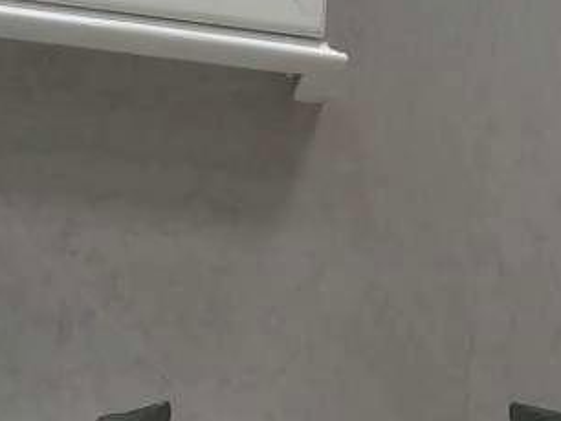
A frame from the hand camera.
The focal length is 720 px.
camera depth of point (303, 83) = 629 millimeters
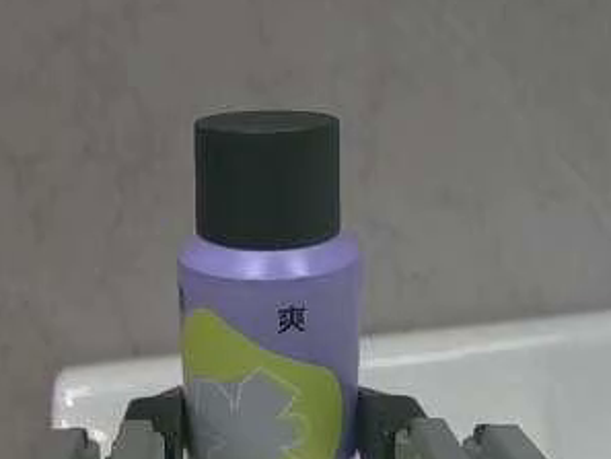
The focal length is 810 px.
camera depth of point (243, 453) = 179 millimeters
